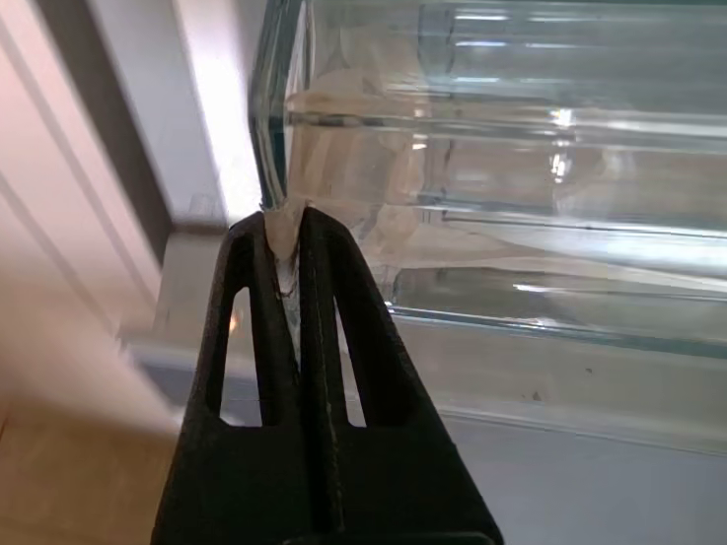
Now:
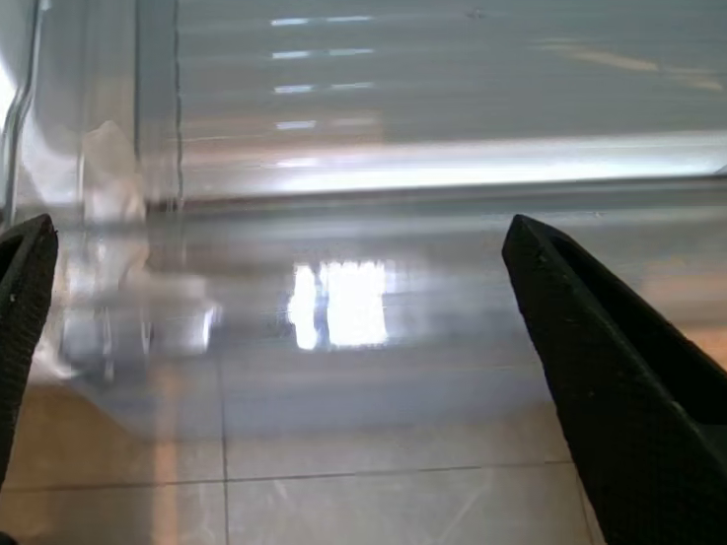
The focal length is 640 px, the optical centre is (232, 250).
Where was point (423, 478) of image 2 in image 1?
out of view
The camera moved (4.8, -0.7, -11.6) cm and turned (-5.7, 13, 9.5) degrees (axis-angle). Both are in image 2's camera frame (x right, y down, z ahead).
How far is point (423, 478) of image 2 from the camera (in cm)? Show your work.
In image 1: out of view, so can't triangulate
Estimated depth ≈ 105.8 cm
